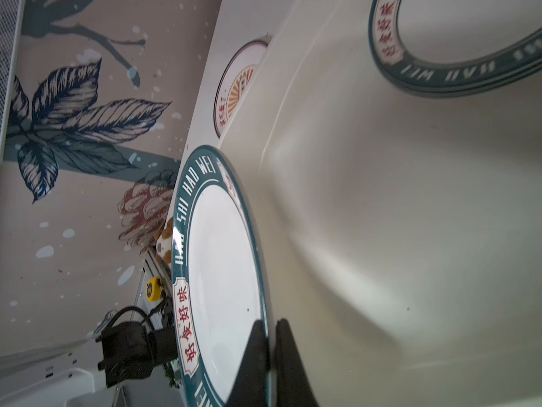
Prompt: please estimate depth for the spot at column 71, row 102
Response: 49.7 cm.

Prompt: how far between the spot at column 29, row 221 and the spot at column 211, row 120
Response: 46.8 cm.

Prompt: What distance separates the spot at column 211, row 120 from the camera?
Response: 52.6 cm.

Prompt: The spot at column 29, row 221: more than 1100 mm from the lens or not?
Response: No.

